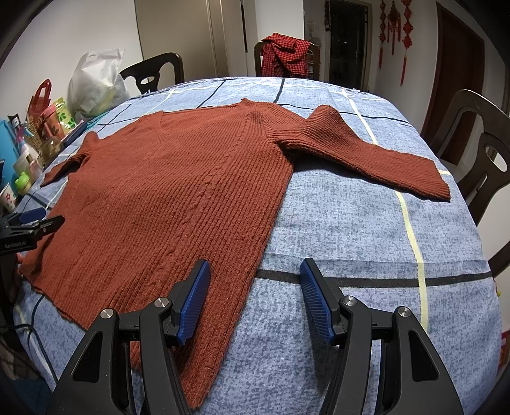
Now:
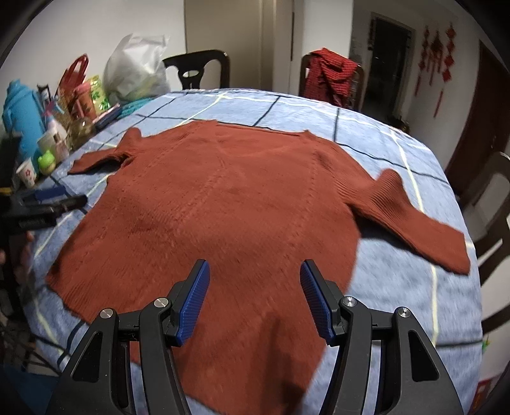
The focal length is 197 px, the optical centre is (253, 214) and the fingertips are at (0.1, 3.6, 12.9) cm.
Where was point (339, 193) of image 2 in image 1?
[268, 136]
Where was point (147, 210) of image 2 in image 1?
[93, 187]
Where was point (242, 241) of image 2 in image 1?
[163, 190]
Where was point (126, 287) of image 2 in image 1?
[72, 253]
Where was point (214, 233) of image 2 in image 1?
[139, 189]
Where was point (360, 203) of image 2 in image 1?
[288, 138]
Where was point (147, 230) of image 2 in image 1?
[92, 203]
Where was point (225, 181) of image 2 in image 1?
[160, 152]
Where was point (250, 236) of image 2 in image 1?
[171, 185]
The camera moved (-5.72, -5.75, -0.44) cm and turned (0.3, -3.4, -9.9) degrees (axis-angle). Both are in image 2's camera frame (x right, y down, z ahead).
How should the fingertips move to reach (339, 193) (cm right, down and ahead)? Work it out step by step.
In image 1: (268, 136)
Lens distortion: small
Corrected for the turn = (268, 136) rotated by (-0.3, 3.4, 9.9) degrees = (293, 141)
Disparity in y = 141 - 193 = -52 px
Pixels from centre = 141 - 214 = -73 px
Depth = (focal length * move down - pixels from centre * move ahead) / disparity = (197 * (-5.75) - (-73) * (-0.44)) / (-52) = (-1132.75 - 32.12) / (-52) = -1164.87 / (-52) = 22.4 cm
Right of the camera: about 10.6 cm
Down from the camera: about -2.6 cm
Offset = (right, down, depth) - fingertips = (10.6, -2.6, 22.4) - (0.1, 3.6, 12.9) = (10.5, -6.2, 9.5) cm
Between the fingers? no
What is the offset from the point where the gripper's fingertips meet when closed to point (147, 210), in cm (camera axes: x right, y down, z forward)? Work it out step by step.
In image 1: (93, 187)
Lens distortion: too large to triangulate
Depth by eye: about 19.1 cm
Right of the camera: about -11.4 cm
Down from the camera: about -0.5 cm
Offset = (right, down, depth) - fingertips = (-11.4, -0.5, 19.1) - (0.1, 3.6, 12.9) = (-11.5, -4.1, 6.2) cm
Between the fingers? no
